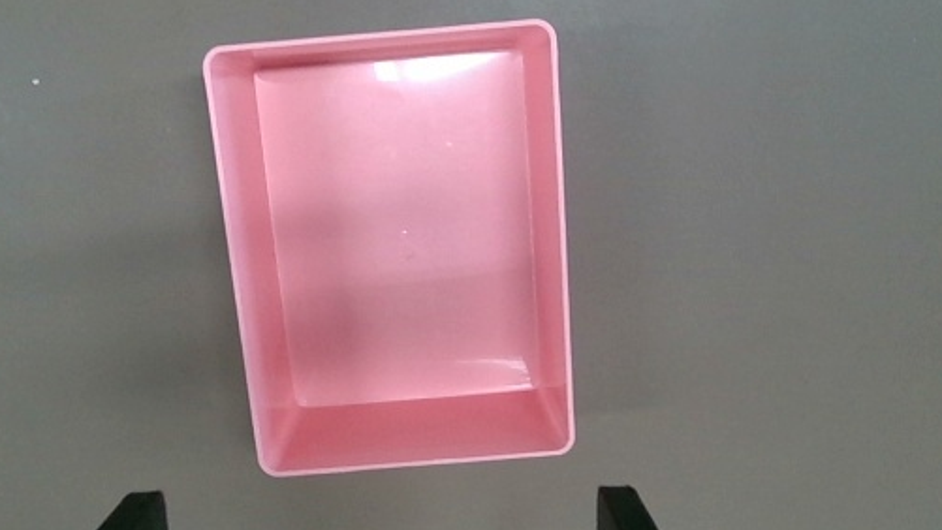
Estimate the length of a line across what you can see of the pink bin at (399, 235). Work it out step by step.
True size ≈ 24.6 cm
Edges: (231, 264), (565, 236)
Apparent size = √((565 - 231)² + (264 - 236)²) = 335 px
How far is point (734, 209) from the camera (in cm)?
61.3
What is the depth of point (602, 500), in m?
0.156
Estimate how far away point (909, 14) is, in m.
0.580
